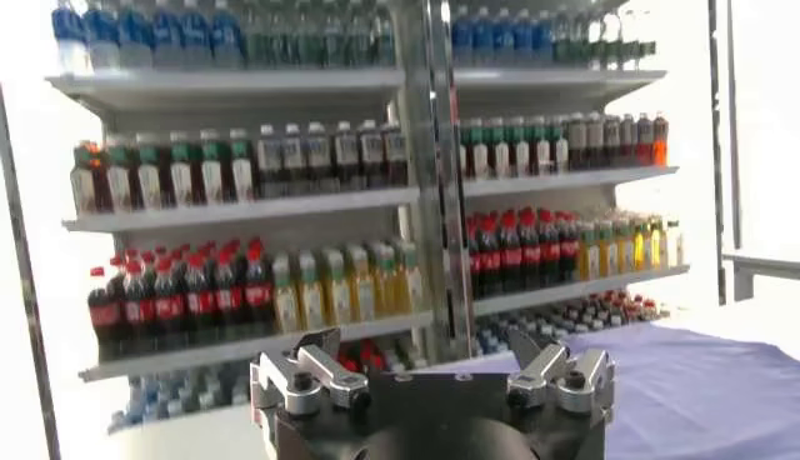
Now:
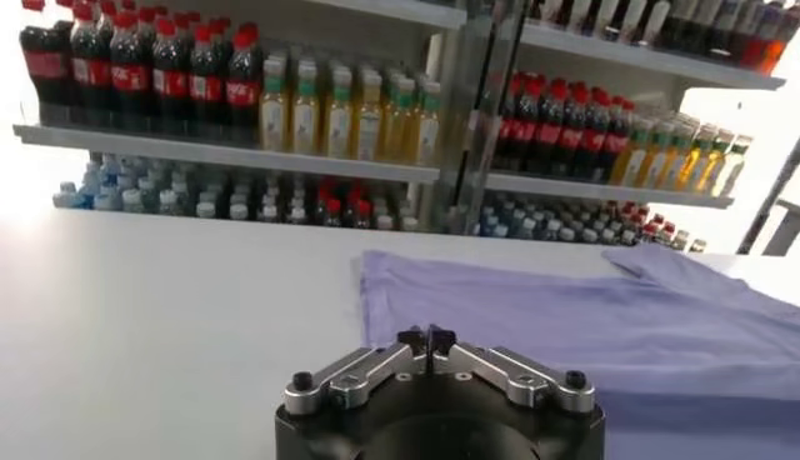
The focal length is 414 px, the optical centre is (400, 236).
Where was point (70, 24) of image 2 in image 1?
[120, 278]
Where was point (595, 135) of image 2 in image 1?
[551, 246]
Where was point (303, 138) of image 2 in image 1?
[313, 316]
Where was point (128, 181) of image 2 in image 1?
[167, 395]
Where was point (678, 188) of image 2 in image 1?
[638, 268]
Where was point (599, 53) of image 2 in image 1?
[529, 186]
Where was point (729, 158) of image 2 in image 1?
[669, 232]
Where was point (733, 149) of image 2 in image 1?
[668, 225]
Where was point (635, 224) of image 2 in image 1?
[619, 308]
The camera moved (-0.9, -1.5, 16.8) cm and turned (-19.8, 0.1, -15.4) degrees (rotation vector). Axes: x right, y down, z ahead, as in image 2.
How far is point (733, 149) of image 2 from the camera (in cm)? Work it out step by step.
Match in image 1: (668, 225)
Lens distortion: small
With the camera's turn undone = (668, 225) rotated by (19.8, -0.1, 15.4) degrees = (690, 154)
Disparity in x = 690 - 733 = -43 px
Pixels from centre = 690 - 400 = 290 px
Depth = (focal length × move right - pixels from centre × move ahead) / disparity = (414 × (-0.9) - 290 × 16.8) / (-43) = (-372.6 - 4872) / (-43) = -5244.6 / (-43) = 122.0 cm
